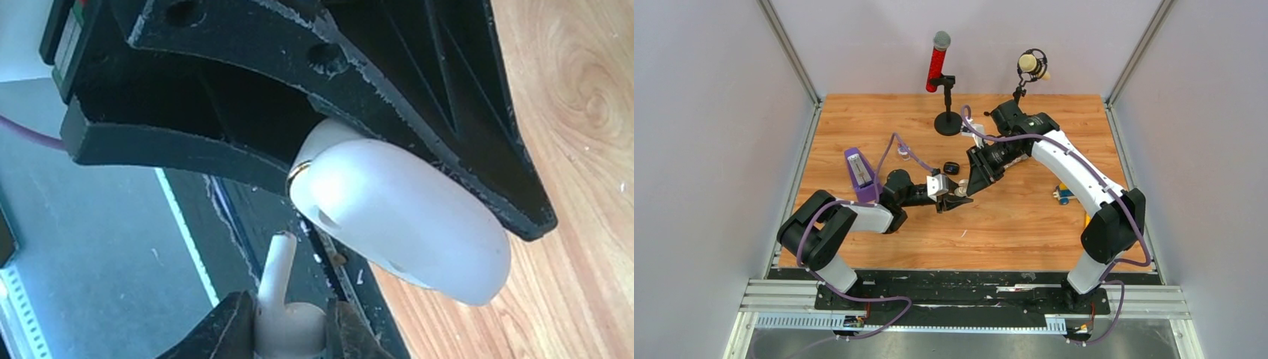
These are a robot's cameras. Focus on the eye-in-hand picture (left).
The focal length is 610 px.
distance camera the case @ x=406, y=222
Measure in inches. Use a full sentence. The camera sees the case @ x=406, y=222 at a depth of 5.2 in.
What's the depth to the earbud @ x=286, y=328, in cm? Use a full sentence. The earbud @ x=286, y=328 has a depth from the camera of 13.6 cm.
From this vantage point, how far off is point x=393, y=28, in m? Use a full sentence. From the lens, point x=393, y=28 is about 0.164 m away.
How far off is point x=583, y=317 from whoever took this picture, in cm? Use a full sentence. The camera sees point x=583, y=317 at a depth of 31.2 cm.
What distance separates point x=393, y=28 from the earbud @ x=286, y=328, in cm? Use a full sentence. The straight-line distance between point x=393, y=28 and the earbud @ x=286, y=328 is 8.3 cm.
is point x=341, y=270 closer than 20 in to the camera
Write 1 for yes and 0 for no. 1
